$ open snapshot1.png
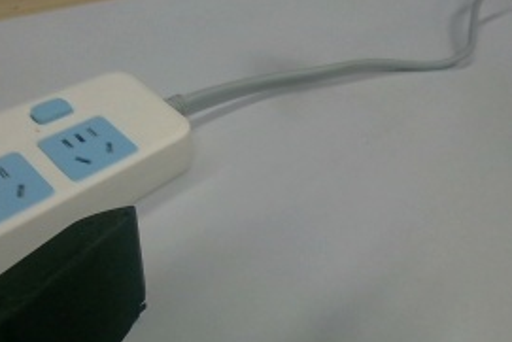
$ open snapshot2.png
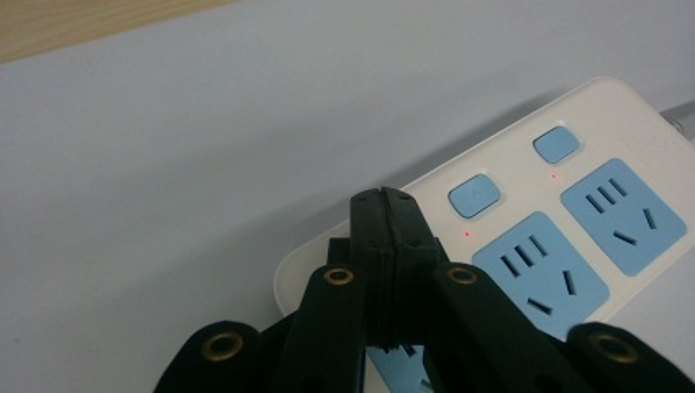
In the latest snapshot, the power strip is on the right.
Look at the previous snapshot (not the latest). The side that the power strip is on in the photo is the left.
